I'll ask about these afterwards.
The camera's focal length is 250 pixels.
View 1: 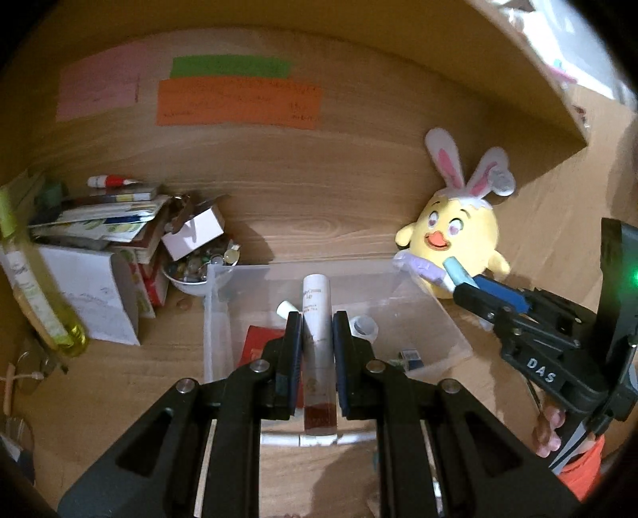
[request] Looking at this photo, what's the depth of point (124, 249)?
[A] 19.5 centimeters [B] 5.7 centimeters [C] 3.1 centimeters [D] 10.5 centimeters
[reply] [A]
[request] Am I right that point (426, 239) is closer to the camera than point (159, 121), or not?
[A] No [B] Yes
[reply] [A]
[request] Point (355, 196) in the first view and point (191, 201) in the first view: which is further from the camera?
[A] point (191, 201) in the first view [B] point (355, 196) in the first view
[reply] [B]
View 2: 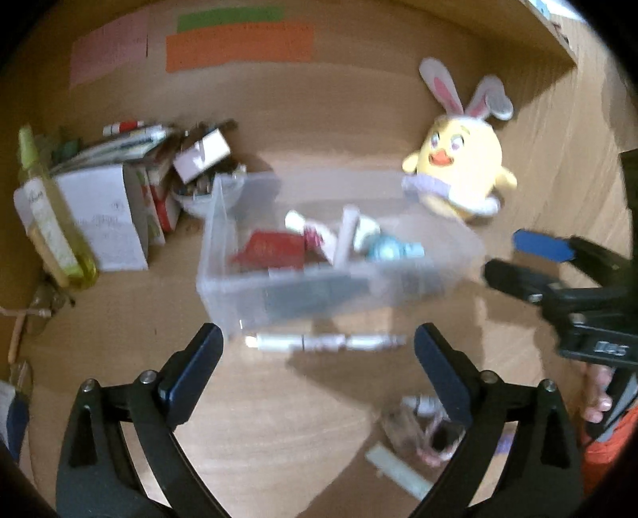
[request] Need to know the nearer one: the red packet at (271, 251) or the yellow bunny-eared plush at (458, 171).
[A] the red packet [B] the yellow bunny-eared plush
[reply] [A]
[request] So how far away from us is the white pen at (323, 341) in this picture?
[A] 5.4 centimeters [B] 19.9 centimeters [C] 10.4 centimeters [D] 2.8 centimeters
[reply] [B]
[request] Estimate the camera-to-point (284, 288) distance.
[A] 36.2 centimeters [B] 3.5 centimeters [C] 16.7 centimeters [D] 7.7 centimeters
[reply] [C]
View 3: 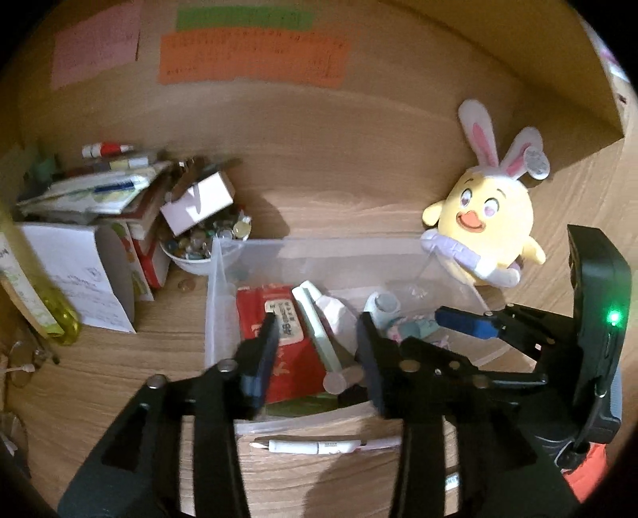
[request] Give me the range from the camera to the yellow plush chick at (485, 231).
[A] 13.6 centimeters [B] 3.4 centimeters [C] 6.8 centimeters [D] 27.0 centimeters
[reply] [D]
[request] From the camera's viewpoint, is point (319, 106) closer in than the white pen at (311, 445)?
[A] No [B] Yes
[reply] [A]
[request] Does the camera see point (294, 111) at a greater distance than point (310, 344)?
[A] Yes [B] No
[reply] [A]
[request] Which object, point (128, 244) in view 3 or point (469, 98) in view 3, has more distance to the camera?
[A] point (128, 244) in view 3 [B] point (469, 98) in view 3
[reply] [B]
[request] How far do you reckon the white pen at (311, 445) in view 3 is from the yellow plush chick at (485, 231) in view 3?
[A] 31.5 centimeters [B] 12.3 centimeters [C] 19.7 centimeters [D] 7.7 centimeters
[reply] [A]
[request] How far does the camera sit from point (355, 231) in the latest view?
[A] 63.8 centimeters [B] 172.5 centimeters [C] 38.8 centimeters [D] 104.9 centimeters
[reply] [C]
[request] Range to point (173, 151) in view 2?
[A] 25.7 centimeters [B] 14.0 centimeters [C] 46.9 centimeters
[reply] [A]
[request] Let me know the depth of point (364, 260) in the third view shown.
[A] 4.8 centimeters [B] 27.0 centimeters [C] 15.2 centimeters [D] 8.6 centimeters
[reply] [B]
